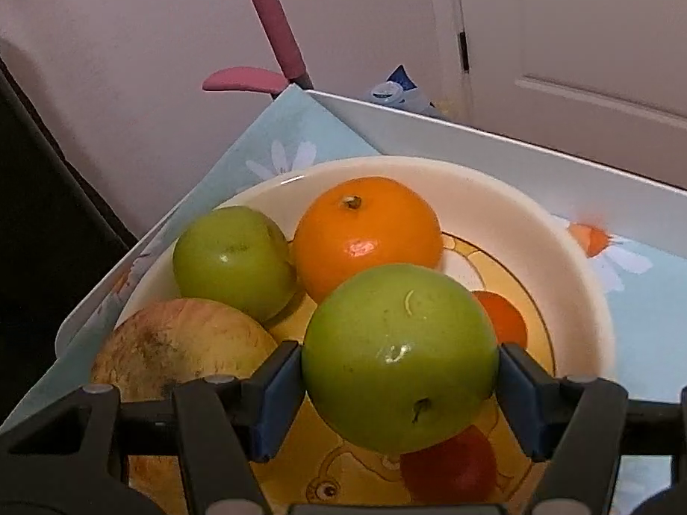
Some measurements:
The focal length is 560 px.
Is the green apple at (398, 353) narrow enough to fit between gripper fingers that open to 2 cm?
no
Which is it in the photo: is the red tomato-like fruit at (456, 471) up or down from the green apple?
down
